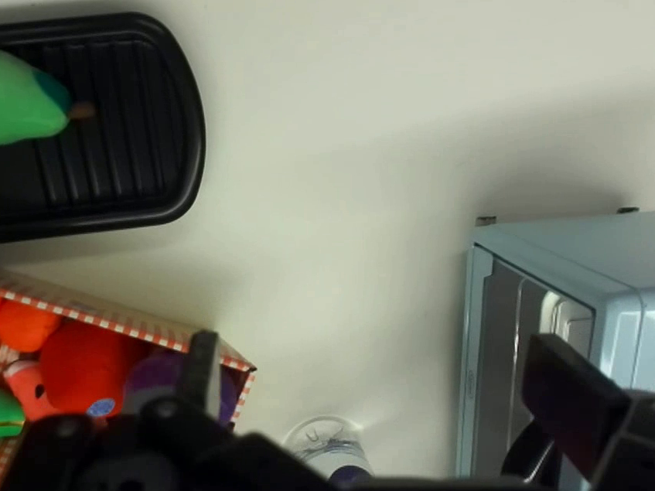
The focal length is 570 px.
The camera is 18 inches above the tabletop.
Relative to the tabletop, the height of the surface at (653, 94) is 0 inches.
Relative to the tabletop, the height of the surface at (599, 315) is 8 inches.
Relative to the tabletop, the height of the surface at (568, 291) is 7 inches.
